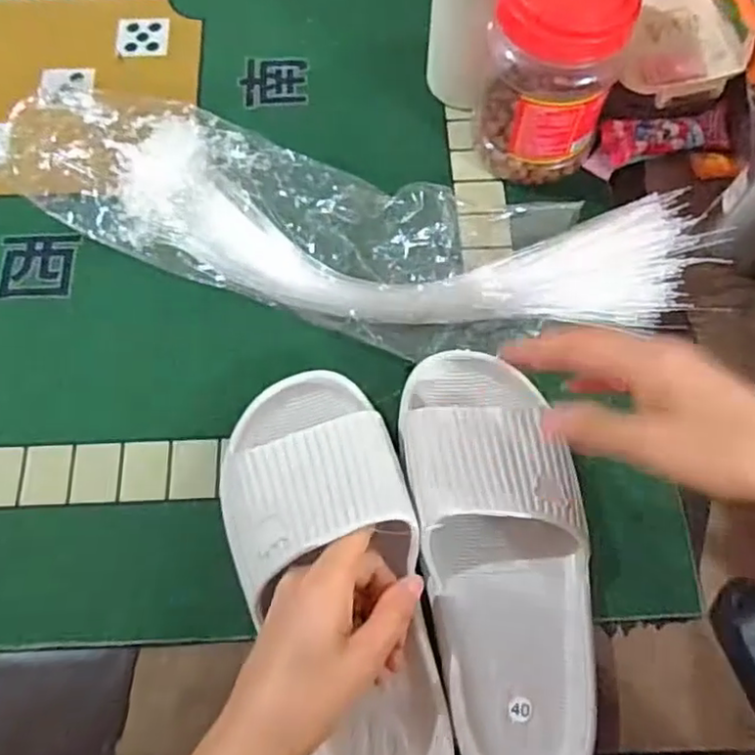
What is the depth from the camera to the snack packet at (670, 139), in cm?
50.9
